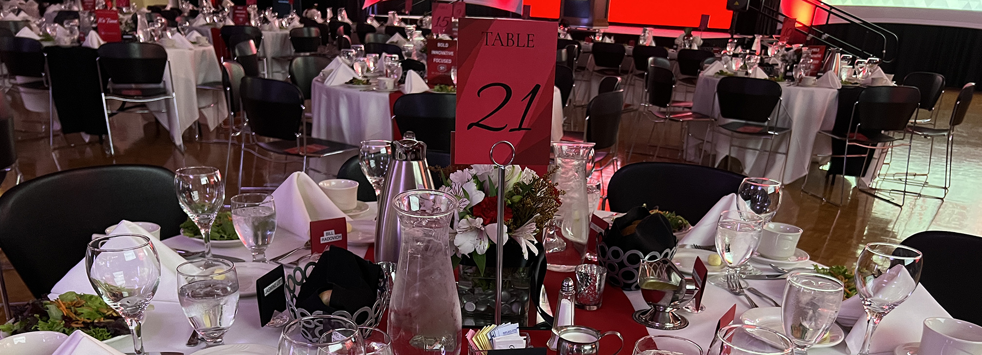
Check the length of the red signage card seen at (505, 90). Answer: about 6.6 inches
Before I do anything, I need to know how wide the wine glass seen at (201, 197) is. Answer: about 2.9 inches
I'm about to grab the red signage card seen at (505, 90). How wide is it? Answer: about 4.4 inches
